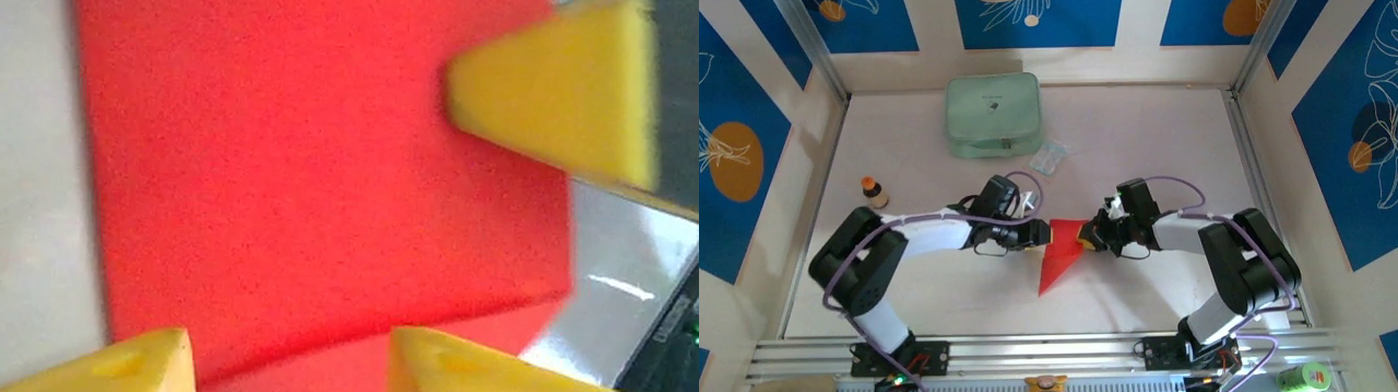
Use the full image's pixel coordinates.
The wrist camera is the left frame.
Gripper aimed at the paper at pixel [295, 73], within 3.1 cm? yes
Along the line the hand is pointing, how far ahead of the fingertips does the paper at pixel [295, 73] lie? about 53 mm
